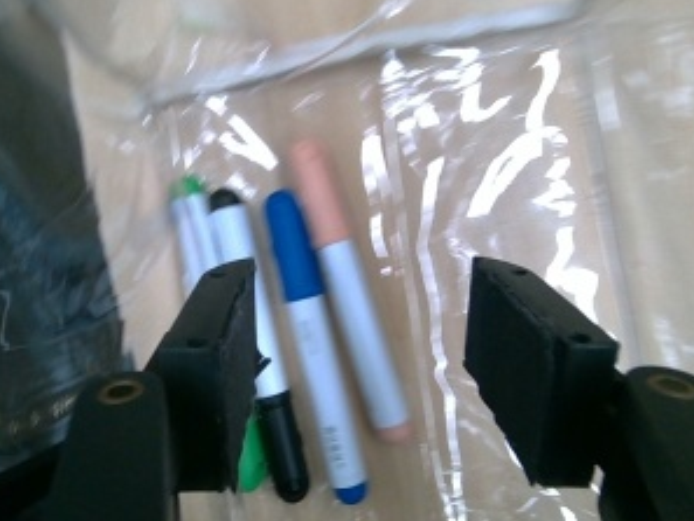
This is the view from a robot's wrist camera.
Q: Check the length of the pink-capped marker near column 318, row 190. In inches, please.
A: 5.4
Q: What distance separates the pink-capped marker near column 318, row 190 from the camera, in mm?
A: 223
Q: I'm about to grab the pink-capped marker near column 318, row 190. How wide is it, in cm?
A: 1.7
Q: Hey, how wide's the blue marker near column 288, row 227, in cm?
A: 1.6
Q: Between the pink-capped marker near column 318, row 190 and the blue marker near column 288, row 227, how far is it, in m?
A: 0.023
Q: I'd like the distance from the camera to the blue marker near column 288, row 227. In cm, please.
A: 21.4
